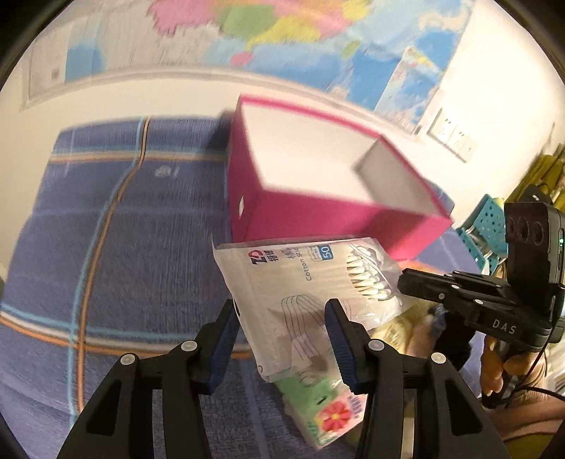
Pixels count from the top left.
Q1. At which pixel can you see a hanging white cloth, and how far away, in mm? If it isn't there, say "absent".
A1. absent

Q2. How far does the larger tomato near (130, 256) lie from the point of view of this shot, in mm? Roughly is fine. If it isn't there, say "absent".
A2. absent

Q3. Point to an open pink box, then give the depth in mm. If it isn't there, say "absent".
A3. (318, 212), 189 mm

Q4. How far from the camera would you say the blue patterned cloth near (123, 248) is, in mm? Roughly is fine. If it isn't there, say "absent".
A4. 183

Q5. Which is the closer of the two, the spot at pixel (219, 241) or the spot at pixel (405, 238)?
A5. spot at pixel (219, 241)

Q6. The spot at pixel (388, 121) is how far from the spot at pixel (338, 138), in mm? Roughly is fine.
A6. 135

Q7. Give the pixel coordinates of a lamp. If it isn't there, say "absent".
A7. absent

